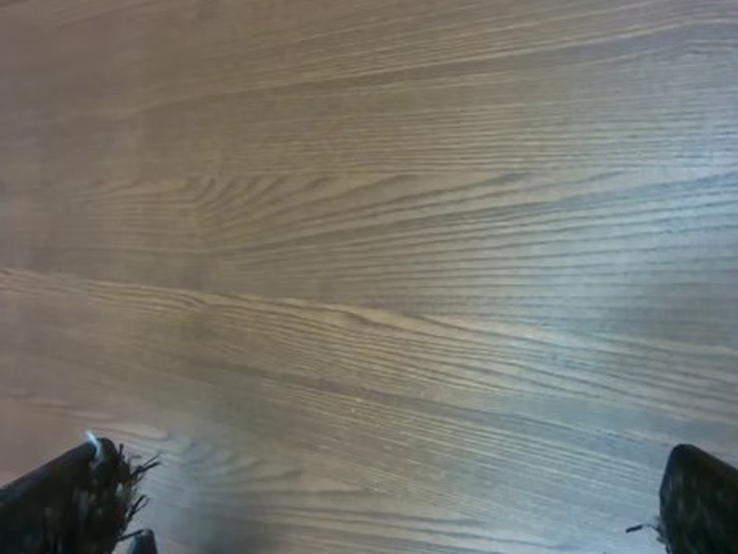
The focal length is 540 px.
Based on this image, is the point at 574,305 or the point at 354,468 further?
the point at 354,468

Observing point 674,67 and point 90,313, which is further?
point 90,313

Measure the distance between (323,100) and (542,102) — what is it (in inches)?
8.18

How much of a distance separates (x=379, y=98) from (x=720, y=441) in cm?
37.7

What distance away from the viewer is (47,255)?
73.7cm

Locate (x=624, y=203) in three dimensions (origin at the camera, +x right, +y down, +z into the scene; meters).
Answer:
(0.185, -0.053, 0.379)

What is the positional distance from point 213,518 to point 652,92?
57.6 cm

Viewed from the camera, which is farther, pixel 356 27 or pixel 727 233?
pixel 356 27

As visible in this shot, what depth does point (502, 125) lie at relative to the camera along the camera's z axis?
1.392 feet

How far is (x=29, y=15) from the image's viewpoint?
75.8cm

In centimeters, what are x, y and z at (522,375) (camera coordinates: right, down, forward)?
(12.1, 7.7, 41.7)

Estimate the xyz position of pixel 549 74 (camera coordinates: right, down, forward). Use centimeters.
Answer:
(13.9, -15.6, 40.5)

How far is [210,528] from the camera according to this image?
0.59 metres

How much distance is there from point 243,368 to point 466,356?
0.24 m

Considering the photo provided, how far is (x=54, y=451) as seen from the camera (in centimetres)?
73.2

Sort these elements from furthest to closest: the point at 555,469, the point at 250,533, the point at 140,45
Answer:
the point at 140,45 → the point at 250,533 → the point at 555,469

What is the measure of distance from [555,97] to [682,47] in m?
0.09

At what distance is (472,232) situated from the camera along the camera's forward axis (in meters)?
0.44

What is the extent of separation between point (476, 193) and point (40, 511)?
39.7 cm

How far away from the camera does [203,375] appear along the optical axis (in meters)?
0.59

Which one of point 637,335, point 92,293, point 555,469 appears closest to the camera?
point 637,335

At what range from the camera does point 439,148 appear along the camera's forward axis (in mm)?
452

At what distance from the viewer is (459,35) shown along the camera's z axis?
44.2 cm
